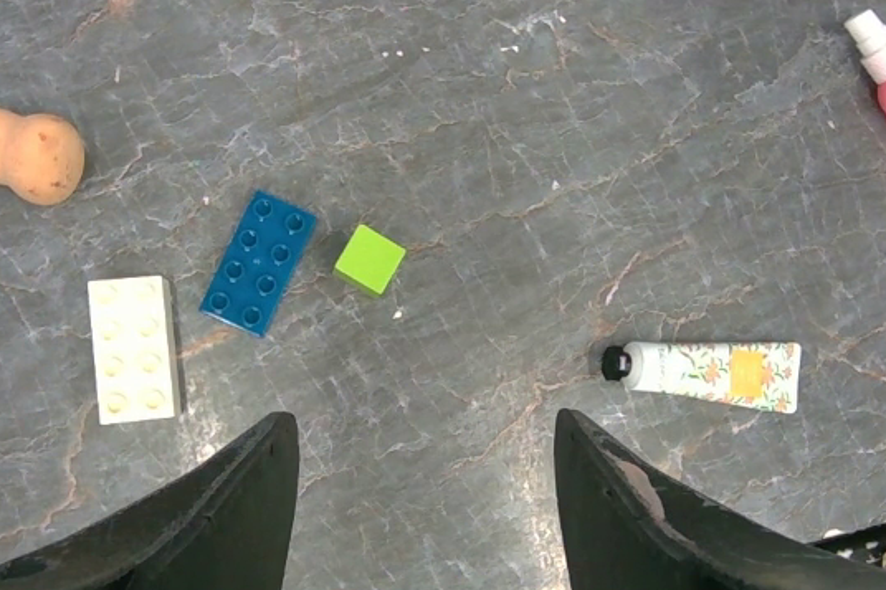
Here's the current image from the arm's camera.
Is the green brick @ (371, 258) narrow enough to grasp if the fingers open to 1 centimeter?
A) Yes
B) No
B) No

which direction does the cream tube @ (739, 374) need to be dragged to reach the green brick @ (371, 258), right or left?
A) left
B) right
A) left

Is the cream tube @ (739, 374) narrow enough for the fingers, given they open to 1 centimeter?
A) No
B) Yes
A) No

In image coordinates, must the green brick @ (371, 258) move up or down to reach the cream tube @ (739, 374)?
A) down
B) up
A) down

